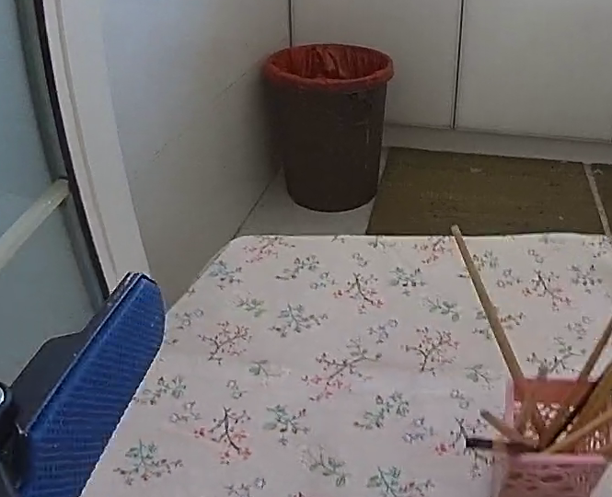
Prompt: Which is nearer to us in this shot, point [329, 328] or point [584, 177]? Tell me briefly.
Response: Point [329, 328] is closer to the camera.

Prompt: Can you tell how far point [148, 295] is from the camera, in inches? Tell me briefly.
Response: About 4.4 inches.

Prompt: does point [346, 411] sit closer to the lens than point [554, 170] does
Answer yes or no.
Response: yes

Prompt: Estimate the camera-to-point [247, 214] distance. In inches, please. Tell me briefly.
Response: That's 47.2 inches.

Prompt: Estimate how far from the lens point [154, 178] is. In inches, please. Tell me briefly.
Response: 32.1 inches or so.

